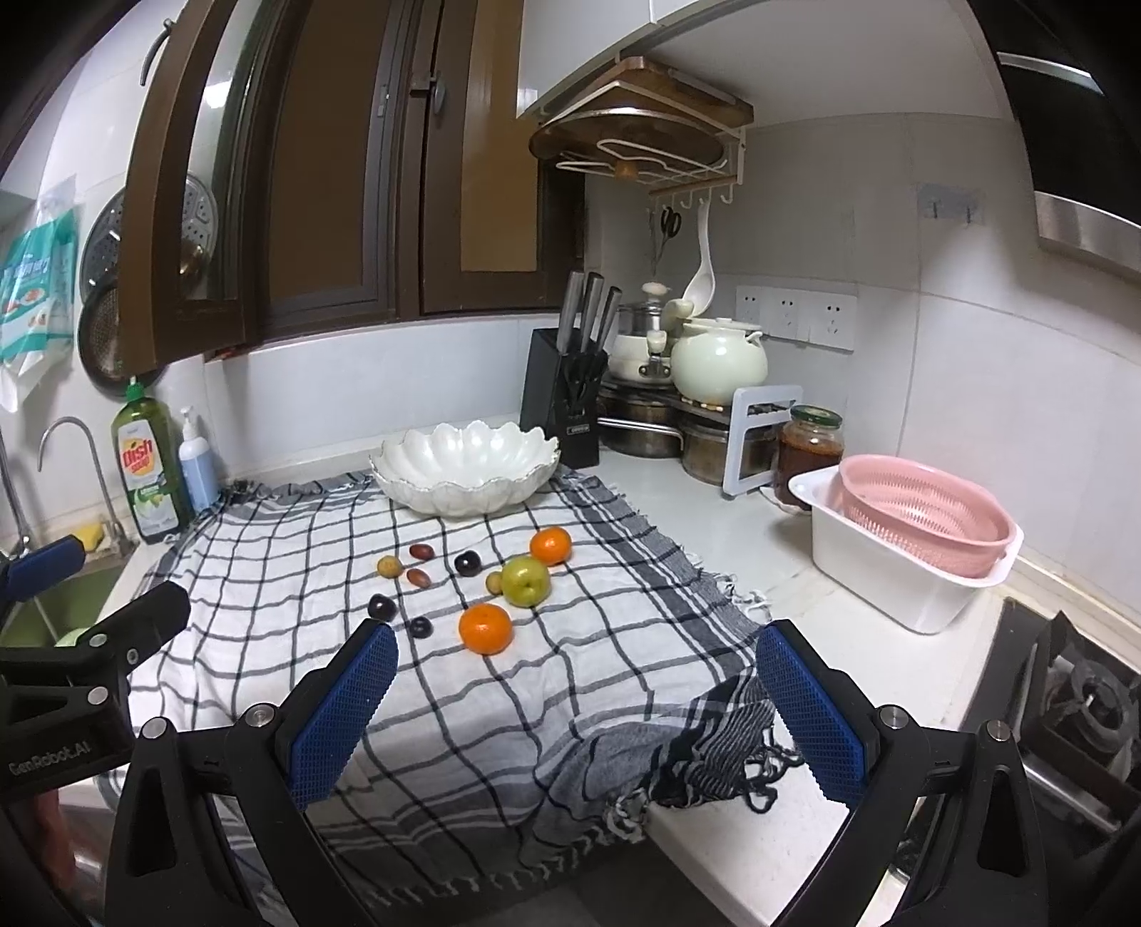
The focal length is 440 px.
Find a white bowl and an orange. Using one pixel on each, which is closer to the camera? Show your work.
White bowl: at (481, 468), depth ≈ 71.3 cm
Orange: at (485, 625), depth ≈ 34.4 cm
Depths: 34.4 < 71.3
Closer: orange
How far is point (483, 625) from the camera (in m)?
0.345
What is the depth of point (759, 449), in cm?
63.8
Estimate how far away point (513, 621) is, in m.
0.390
